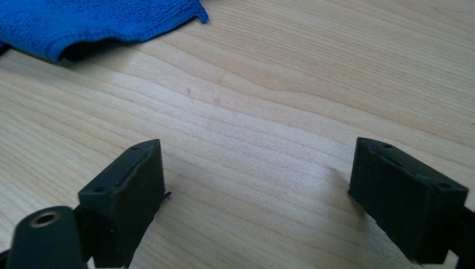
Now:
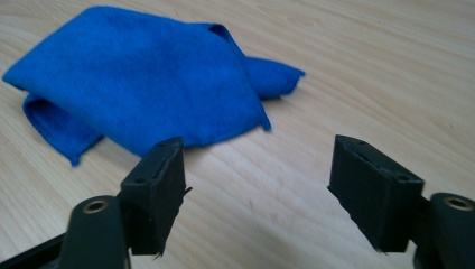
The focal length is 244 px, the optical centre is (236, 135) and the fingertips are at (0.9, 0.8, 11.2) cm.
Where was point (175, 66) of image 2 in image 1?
out of view
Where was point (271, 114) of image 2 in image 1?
[208, 7]
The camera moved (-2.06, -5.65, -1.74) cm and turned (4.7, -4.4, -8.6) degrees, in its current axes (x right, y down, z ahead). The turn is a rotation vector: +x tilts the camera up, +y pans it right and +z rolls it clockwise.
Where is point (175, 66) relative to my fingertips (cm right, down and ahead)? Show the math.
Same point in image 1: out of view, so can't triangulate
Depth by eye: about 17.5 cm
Right of the camera = (x - centre x) * depth / focal length = (175 - 236) * 17.5 / 244 = -4.4 cm
Down from the camera = (y - centre y) * depth / focal length = (66 - 135) * 17.5 / 244 = -4.9 cm
From the fingertips = (right, down, depth) - fingertips = (-4.4, -4.9, 17.5) - (0.9, 0.8, 11.2) = (-5.3, -5.7, 6.3) cm
Between the fingers? no
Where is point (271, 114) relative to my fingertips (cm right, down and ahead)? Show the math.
Same point in image 1: (208, 7)
Lens distortion: small
Corrected for the turn = (208, 7) rotated by (-4.7, 4.4, 8.6) degrees = (245, 31)
Parallax in y = 31 - 114 = -83 px
Pixels from centre = 31 - 135 = -104 px
Depth = (focal length * move down - pixels from centre * move ahead) / parallax = (244 * (-5.65) - (-104) * (-1.74)) / (-83) = (-1378.6 - 180.96) / (-83) = -1559.56 / (-83) = 18.8 cm
Right of the camera = (x - centre x) * depth / focal length = (271 - 236) * 18.8 / 244 = 2.7 cm
Down from the camera = (y - centre y) * depth / focal length = (114 - 135) * 18.8 / 244 = -1.6 cm
From the fingertips = (right, down, depth) - fingertips = (2.7, -1.6, 18.8) - (0.9, 0.8, 11.2) = (1.8, -2.4, 7.6) cm
Between the fingers? no
